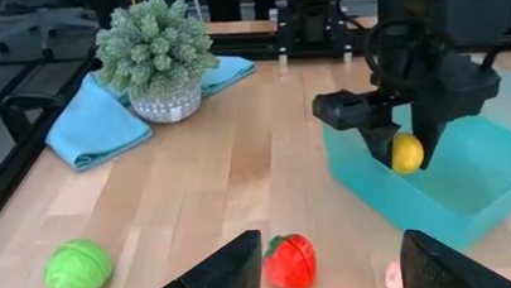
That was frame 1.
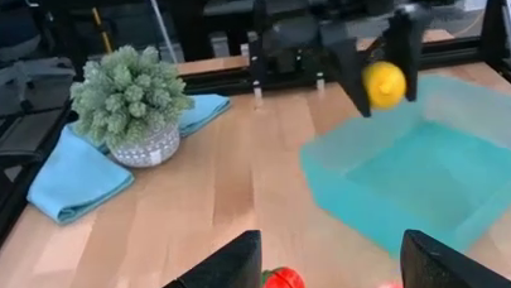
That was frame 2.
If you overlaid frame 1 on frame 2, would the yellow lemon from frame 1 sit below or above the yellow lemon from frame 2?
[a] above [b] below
[b] below
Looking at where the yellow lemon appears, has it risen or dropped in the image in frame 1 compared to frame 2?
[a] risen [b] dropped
[b] dropped
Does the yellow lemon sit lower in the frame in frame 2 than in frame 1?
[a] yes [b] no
[b] no
